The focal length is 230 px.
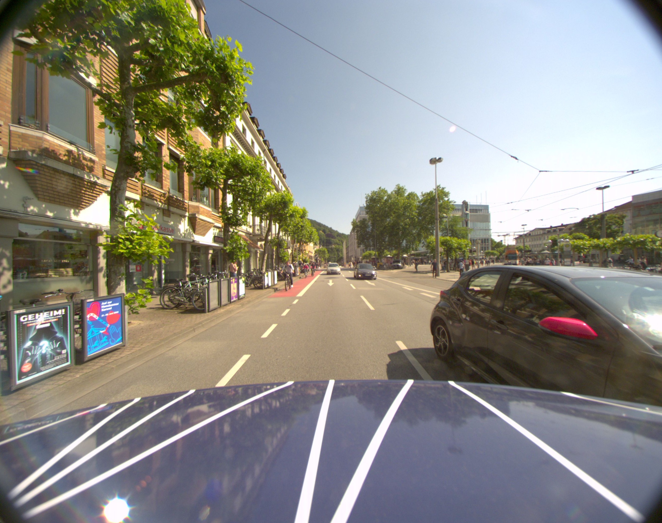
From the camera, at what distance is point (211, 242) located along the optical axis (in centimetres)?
1604

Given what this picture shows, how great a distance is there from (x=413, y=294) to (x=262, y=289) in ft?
28.8

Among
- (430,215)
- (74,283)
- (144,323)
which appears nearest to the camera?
(144,323)

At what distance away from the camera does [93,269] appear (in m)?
8.19

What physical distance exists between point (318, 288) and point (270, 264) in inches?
713

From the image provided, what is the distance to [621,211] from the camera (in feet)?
238

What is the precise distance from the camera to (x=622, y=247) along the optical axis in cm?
2238

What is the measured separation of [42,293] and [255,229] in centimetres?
1946

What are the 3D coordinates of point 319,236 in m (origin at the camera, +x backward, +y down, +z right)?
(-44.52, -5.22, -2.54)

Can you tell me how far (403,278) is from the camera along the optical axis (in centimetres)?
2558

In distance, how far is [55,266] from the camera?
715 centimetres

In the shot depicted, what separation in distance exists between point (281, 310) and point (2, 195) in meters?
7.73

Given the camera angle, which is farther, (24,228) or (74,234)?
(74,234)

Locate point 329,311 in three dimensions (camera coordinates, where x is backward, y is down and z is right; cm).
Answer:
(-829, 168, -11)

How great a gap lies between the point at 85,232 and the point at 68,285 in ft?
5.90

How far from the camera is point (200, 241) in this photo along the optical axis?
14759mm

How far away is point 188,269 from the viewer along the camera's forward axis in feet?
43.9

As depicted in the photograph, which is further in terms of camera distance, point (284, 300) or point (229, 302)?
point (284, 300)

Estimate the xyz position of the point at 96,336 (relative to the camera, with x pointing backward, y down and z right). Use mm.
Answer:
(-3728, 1169, -3779)

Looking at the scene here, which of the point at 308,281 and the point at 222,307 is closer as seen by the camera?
the point at 222,307

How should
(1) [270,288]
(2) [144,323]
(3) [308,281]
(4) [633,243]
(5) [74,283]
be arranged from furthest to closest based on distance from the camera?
(4) [633,243] → (3) [308,281] → (1) [270,288] → (5) [74,283] → (2) [144,323]

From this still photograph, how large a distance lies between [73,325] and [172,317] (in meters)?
3.95

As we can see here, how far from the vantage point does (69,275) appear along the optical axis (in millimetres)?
7997
